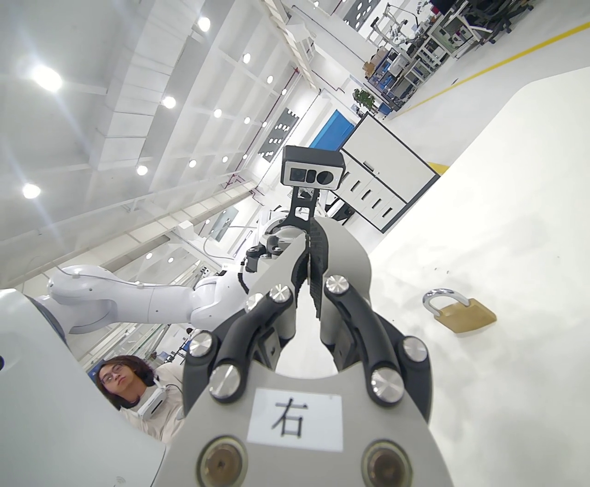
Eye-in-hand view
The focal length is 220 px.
Let me know the length of the padlock seen at [465, 316]. Answer in centimetres. Roughly is fine. Say it as you would aloud. six centimetres
Depth of the padlock seen at [465, 316] from the viewer (centimetres)? Roughly is fine. Say it as you would aloud. twenty centimetres
